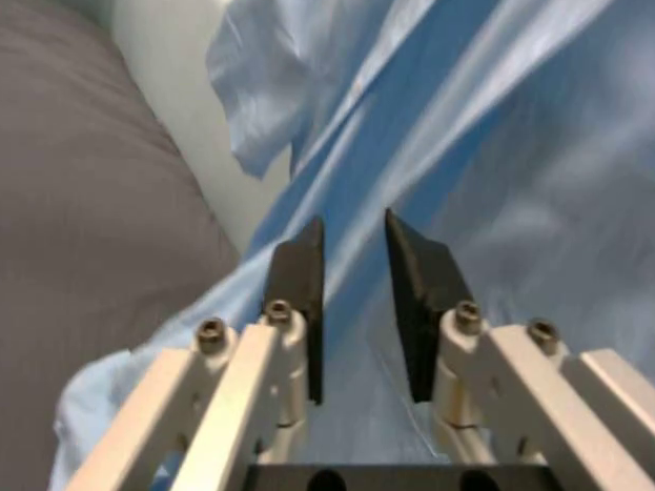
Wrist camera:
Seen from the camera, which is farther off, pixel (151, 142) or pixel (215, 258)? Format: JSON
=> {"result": "pixel (151, 142)"}
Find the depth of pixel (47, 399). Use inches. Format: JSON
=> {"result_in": 15.8}
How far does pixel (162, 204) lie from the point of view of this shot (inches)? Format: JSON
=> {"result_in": 30.6}
